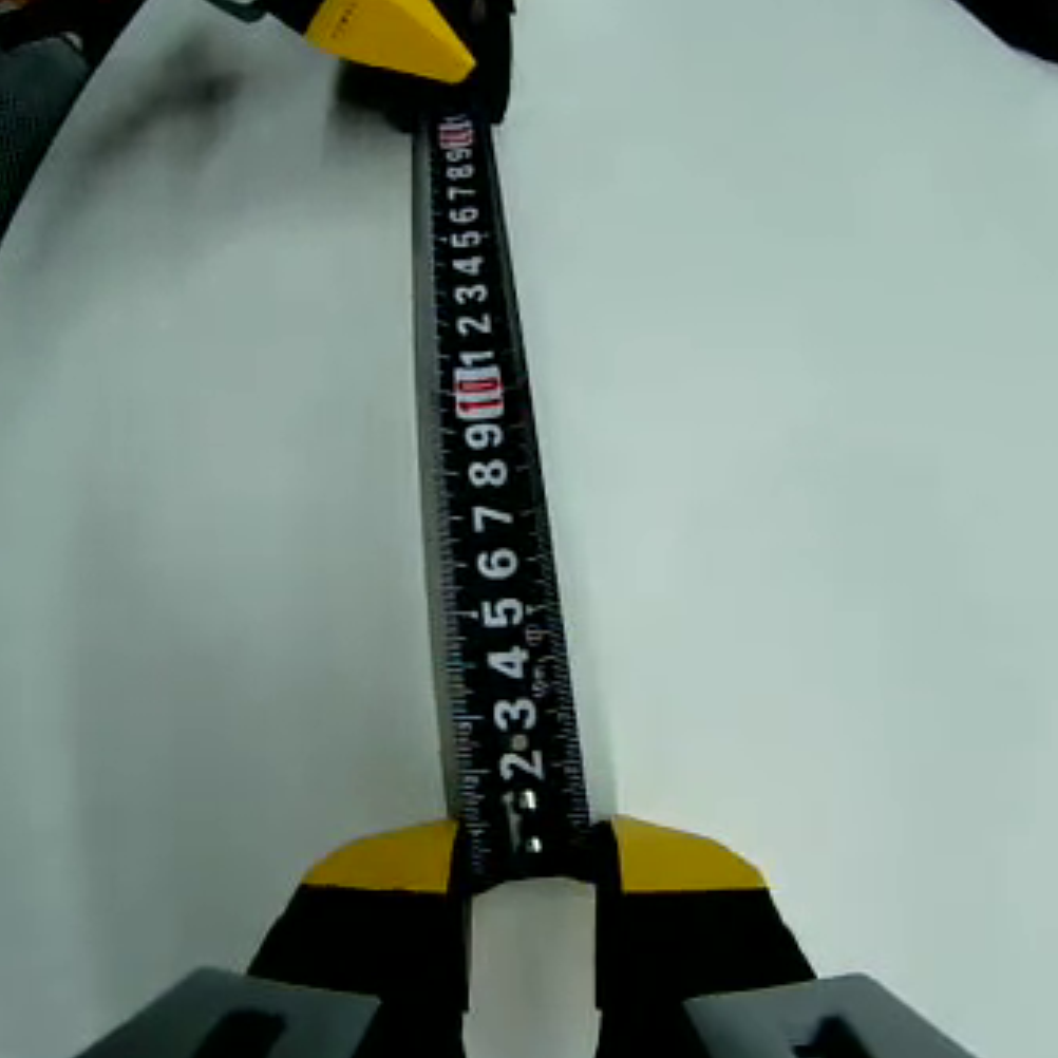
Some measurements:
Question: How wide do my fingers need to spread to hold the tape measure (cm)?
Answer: Around 2.3 cm

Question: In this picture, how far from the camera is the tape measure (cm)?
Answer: Around 11.9 cm

